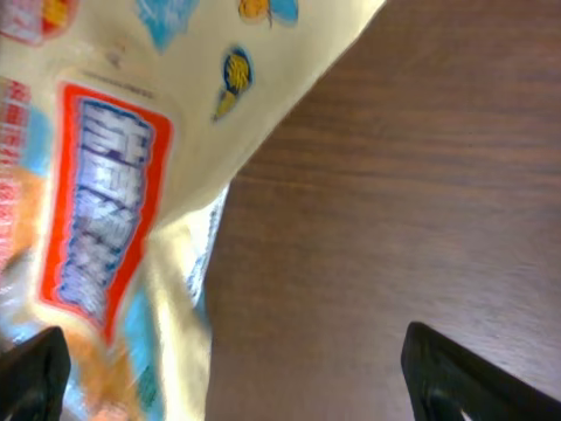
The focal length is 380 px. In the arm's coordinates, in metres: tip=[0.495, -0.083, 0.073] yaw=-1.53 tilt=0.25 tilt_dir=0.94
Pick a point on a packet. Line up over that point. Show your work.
Packet: at (145, 88)
Where the gripper would land: (269, 241)
Gap right in the image: about -0.035 m
Gap up in the image: about 0.061 m
Image right, in the arm's axes = (cos(yaw), sin(yaw)) = (cos(-1.53), sin(-1.53)) = (0.041, -0.999)
Image up, in the arm's axes = (-sin(yaw), cos(yaw)) = (0.999, 0.041)
Move = gap right * image right + gap up * image up = -0.035 * (0.041, -0.999) + 0.061 * (0.999, 0.041) = (0.060, 0.037) m
Goal = tip + move = (0.495, -0.083) + (0.060, 0.037) = (0.555, -0.046) m
Length of the move = sqrt(0.060^2 + 0.037^2) = 0.070 m
Lined up before moving (within 0.02 m)? 0.070 >= 0.02, so no
